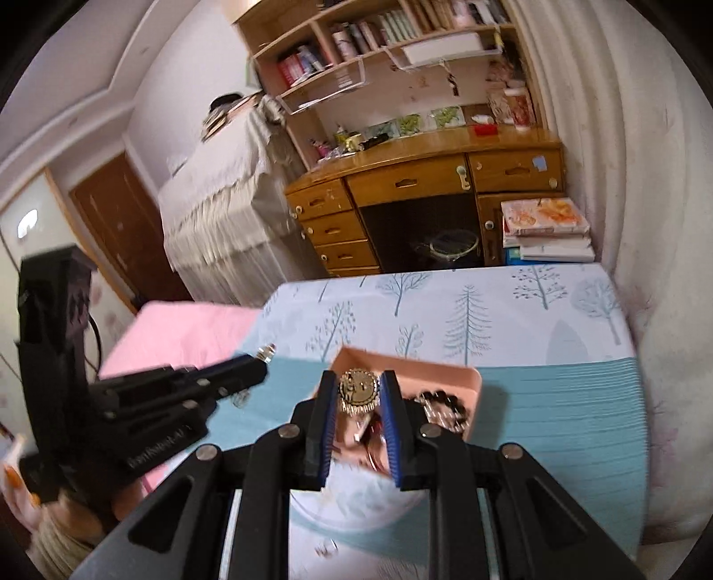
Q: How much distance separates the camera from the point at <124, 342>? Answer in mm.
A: That's 1331 mm.
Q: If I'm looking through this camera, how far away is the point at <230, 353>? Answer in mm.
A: Depth: 741 mm.
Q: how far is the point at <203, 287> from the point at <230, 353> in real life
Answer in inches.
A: Around 61.0 in.
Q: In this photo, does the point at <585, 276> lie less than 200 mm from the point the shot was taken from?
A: No
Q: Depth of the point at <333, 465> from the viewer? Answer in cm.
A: Roughly 27.7 cm.
